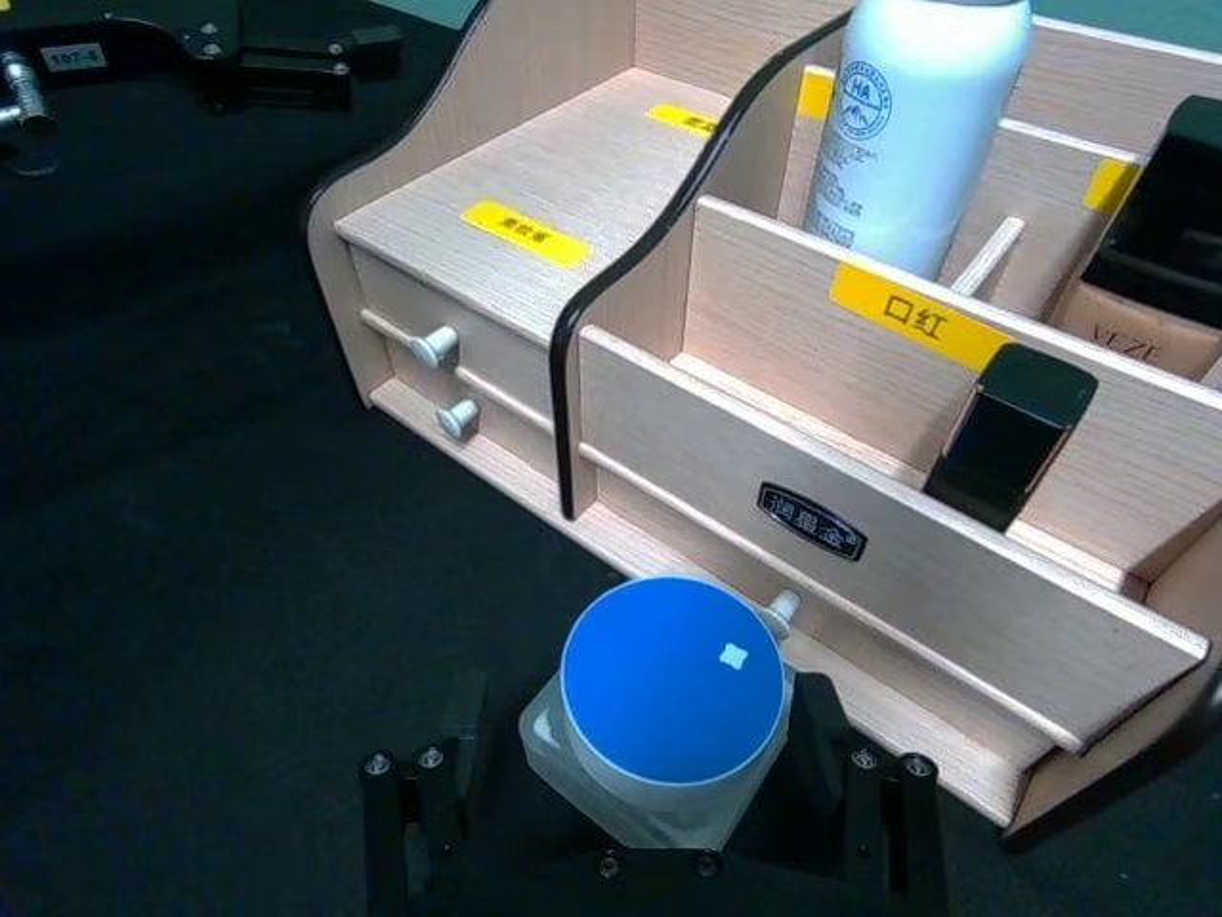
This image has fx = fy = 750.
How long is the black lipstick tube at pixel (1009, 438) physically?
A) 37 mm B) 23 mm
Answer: A
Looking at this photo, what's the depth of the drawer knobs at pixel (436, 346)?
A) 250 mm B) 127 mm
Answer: A
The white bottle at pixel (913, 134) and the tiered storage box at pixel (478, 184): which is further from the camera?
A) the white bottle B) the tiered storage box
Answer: B
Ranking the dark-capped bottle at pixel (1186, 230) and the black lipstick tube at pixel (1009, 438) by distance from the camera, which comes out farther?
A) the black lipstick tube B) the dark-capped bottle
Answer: B
